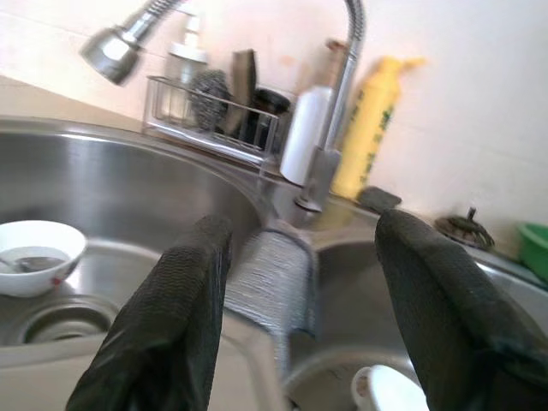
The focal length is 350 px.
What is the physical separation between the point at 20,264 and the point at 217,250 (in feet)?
1.50

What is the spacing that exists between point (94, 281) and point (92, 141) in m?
0.19

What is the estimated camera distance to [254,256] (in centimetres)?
28.7

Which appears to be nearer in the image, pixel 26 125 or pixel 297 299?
pixel 297 299

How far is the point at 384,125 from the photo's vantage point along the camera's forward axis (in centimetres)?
44.5

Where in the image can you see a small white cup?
(389, 390)

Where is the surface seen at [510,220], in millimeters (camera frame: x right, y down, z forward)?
(316, 26, 461)

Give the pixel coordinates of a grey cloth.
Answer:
(270, 278)

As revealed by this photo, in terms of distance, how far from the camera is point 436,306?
0.214 ft

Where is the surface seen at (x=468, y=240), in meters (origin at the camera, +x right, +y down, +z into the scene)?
(0.245, 0.050, 0.434)

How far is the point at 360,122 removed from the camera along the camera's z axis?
17.43 inches

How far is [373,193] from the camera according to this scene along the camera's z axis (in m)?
0.47

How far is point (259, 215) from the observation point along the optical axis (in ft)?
1.25

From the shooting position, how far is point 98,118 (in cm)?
54.8

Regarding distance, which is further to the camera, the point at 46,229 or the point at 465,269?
the point at 46,229

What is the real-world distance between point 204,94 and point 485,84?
357 millimetres

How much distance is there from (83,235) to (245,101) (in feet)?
0.97

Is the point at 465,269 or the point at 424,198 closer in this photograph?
the point at 465,269

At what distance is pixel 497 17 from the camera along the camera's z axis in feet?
1.33
